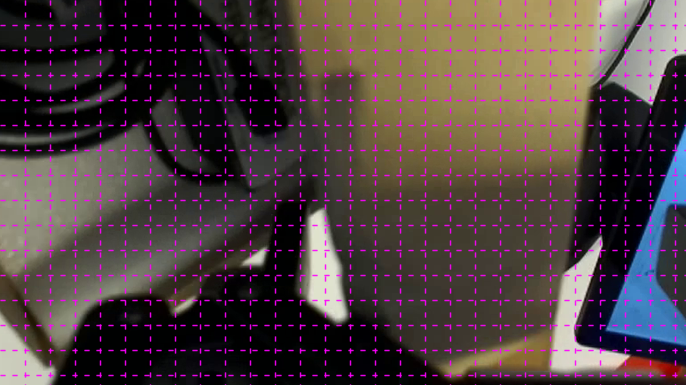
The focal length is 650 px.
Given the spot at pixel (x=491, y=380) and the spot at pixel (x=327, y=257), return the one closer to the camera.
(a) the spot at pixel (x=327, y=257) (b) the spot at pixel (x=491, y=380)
b
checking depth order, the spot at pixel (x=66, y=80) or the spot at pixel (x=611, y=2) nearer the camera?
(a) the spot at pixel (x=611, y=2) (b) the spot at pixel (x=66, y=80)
b
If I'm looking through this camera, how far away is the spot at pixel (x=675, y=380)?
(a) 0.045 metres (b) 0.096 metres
b
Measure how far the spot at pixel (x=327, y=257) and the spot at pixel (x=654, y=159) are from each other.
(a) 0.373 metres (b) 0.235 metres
b
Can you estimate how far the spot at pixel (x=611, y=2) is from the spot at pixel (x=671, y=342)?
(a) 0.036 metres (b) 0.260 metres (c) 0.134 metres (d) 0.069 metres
b
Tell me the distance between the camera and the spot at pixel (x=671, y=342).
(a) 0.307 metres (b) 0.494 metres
b
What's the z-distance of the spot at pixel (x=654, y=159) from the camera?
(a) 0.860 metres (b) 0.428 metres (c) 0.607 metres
b
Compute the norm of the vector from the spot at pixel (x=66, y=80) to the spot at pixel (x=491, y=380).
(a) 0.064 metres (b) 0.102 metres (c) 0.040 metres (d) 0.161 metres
d
